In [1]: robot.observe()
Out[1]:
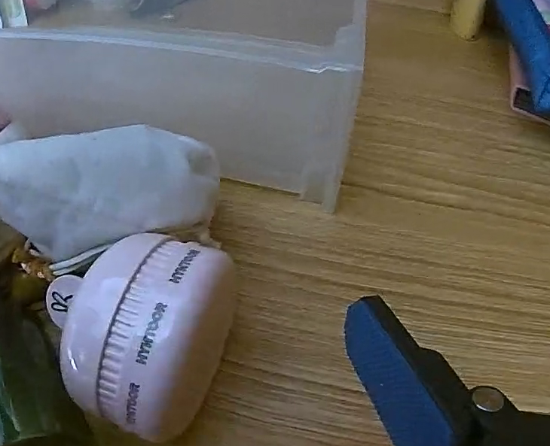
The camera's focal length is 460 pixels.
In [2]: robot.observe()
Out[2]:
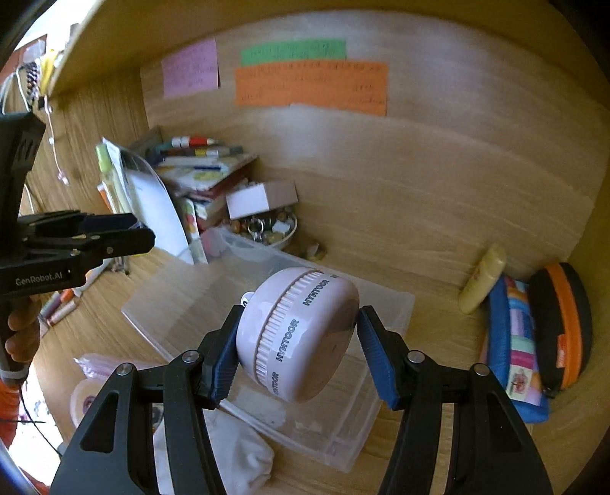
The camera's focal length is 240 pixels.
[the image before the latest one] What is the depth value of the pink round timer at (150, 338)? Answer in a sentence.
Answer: I'd say 11.0cm.
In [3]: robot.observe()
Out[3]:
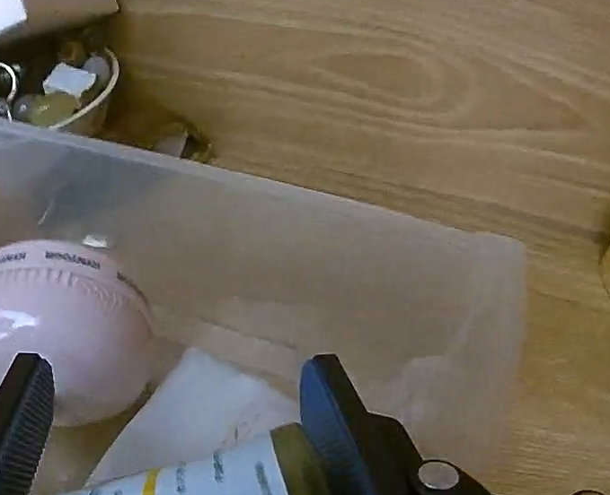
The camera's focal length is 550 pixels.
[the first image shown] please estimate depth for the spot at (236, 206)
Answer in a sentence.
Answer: Its depth is about 21.9cm.
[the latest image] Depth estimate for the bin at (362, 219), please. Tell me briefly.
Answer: About 15.5cm from the camera.
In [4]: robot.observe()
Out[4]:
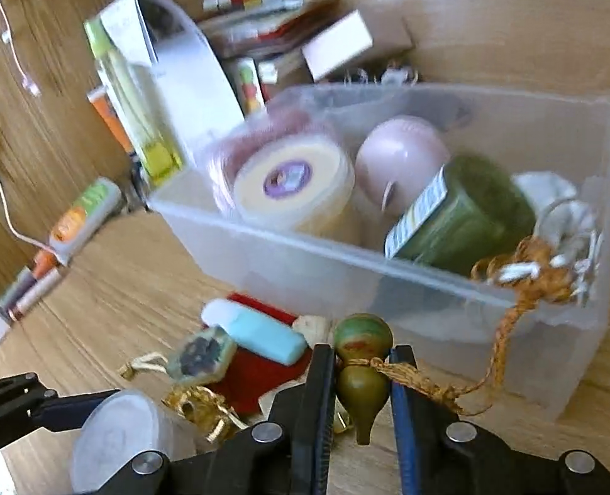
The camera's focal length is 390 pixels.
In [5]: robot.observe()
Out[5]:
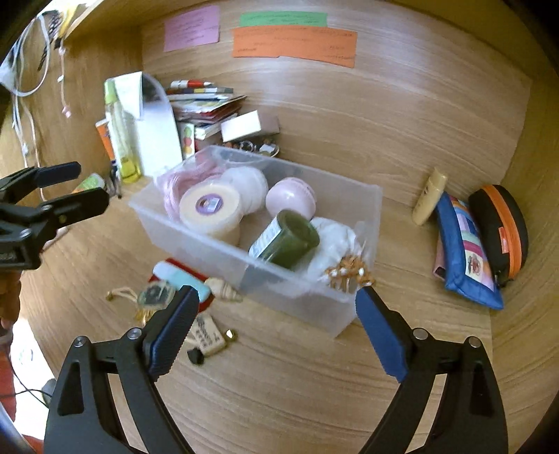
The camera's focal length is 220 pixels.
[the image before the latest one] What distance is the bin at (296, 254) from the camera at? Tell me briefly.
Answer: 16.8cm from the camera.
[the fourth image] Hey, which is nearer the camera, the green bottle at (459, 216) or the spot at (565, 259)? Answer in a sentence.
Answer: That would be the spot at (565, 259).
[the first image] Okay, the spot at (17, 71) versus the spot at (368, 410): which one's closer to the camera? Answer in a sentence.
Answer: The spot at (368, 410) is closest.
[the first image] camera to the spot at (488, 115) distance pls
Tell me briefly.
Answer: About 28.9cm.
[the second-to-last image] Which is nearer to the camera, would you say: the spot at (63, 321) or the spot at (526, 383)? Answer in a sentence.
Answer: The spot at (526, 383) is nearer the lens.
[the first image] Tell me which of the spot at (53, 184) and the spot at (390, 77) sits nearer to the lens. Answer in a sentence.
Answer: That's the spot at (53, 184).
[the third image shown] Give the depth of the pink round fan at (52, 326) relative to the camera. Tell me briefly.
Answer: Close to 13.4cm.
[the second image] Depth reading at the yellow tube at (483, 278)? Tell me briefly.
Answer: 22.2cm.
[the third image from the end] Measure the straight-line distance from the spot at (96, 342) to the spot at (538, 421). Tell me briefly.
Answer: Looks like 16.9cm.
